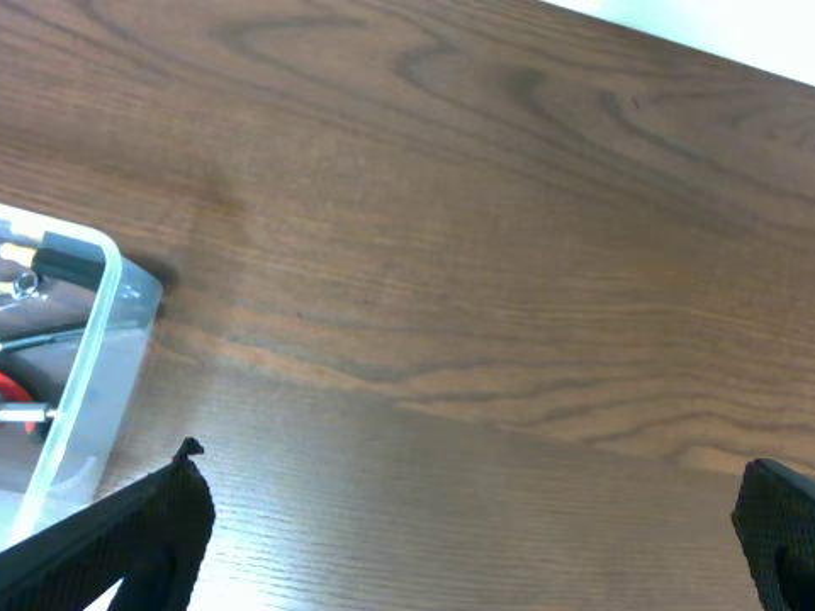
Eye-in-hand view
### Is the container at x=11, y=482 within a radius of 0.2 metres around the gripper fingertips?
No.

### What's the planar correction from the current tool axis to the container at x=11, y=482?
Left by 0.303 metres / down by 0.186 metres.

